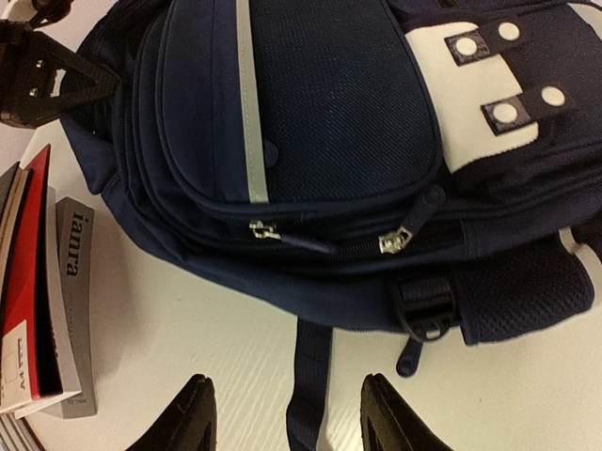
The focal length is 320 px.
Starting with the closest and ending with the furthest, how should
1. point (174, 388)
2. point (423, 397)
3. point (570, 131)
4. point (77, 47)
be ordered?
point (570, 131)
point (423, 397)
point (174, 388)
point (77, 47)

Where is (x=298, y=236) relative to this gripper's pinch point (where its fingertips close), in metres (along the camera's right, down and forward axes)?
(0.000, -0.046, 0.066)

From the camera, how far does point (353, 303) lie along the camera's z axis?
0.152 metres

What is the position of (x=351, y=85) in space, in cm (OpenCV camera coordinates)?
(3.2, -7.9, 16.8)

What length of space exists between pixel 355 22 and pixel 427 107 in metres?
0.079

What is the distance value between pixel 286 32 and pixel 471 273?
6.93 inches

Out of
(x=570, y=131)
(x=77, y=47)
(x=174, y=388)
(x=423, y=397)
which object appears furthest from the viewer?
(x=77, y=47)

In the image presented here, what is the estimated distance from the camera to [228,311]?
0.229 m

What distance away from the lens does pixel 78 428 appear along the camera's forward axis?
0.241 m

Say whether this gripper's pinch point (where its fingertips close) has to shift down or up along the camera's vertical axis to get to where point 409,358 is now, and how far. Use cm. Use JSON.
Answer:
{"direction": "down", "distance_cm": 3.0}

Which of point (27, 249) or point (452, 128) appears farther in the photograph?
point (27, 249)

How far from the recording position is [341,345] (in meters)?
0.197

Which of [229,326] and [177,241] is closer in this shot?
[177,241]

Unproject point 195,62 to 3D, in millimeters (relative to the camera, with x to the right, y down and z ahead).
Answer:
(-61, -100, 175)

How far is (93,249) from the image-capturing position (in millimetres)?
299

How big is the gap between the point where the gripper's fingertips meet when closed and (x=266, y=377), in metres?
0.125

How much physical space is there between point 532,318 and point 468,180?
7.5 centimetres

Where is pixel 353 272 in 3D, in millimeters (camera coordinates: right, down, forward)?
(29, 23, 159)

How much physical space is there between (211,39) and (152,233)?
0.420ft

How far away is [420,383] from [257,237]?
5.28 inches

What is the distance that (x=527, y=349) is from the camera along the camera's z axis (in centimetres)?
15.7

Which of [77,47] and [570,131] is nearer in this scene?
[570,131]

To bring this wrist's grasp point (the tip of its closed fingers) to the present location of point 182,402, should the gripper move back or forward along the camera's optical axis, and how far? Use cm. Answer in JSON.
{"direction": "back", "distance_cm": 2.0}

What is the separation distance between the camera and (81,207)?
0.977ft

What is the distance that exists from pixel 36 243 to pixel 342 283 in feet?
0.736

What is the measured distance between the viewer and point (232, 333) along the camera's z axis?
0.223 metres

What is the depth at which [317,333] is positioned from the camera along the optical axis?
0.201 meters
